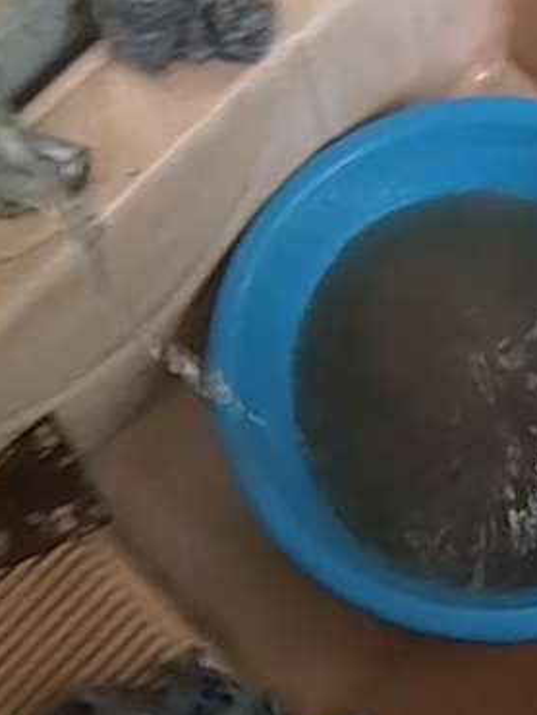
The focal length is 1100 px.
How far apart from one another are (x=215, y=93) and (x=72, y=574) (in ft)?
0.956

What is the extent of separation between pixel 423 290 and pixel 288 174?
0.121 m

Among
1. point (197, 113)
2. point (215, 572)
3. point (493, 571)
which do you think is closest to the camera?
point (197, 113)

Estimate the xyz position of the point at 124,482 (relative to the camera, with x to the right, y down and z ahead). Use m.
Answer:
(-0.101, 0.089, 0.804)

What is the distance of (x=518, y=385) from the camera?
734mm

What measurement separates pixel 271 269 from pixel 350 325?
8.1 centimetres

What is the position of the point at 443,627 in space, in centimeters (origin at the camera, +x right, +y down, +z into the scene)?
(10.2, 15.7, 63.5)

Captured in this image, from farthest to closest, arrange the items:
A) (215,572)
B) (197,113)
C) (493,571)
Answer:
(215,572) → (493,571) → (197,113)

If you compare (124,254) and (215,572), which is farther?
(215,572)

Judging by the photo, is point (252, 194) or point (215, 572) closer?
point (252, 194)

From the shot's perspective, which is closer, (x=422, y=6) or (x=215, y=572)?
(x=422, y=6)

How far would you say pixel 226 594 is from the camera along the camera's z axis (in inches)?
31.86

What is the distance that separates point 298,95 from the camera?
68.3 cm

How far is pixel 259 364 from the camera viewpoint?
70.9cm

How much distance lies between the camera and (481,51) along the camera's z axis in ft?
2.660

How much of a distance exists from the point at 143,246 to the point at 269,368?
11.6 cm

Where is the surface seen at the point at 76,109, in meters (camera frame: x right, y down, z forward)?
(-0.110, -0.145, 0.648)

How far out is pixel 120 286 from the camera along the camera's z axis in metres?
0.678

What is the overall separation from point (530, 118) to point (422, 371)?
18.4 centimetres

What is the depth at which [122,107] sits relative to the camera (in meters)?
0.637

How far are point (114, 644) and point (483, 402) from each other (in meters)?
0.279

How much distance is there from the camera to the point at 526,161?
28.53 inches

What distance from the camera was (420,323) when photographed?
746 millimetres
